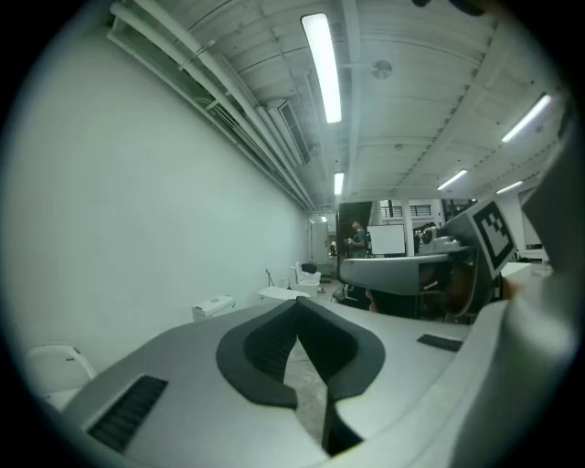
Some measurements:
Camera-to-surface at (339, 182) range? A rough figure will do.
Answer: 8 feet
What's the distance between the surface at (220, 181) and the surface at (349, 183)? A rough figure will do.
Answer: 8 feet
Which sits further from the lens, the surface at (220, 181) or the surface at (274, 271)?
Answer: the surface at (274, 271)
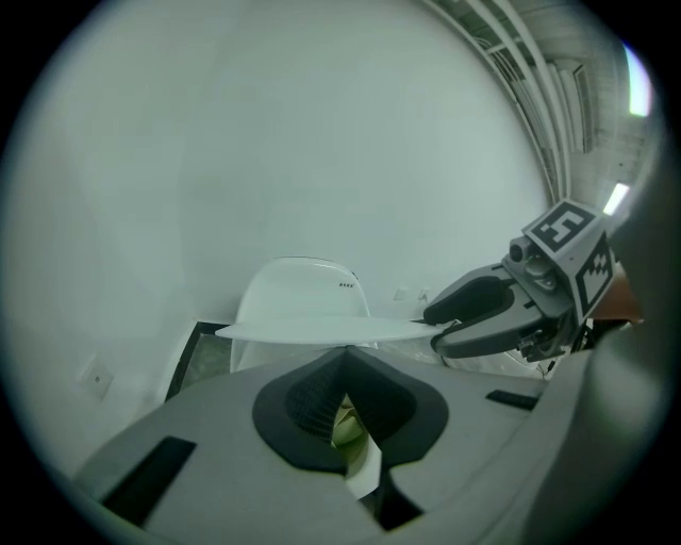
Camera-to-surface at (400, 198) range? A rough figure will do.
Answer: 2 feet
What's the distance between the surface at (319, 263) and the surface at (275, 250)? A rough figure will do.
Answer: 1 foot
Which sits further from the lens, the surface at (291, 165) or the surface at (459, 254)?
Answer: the surface at (459, 254)
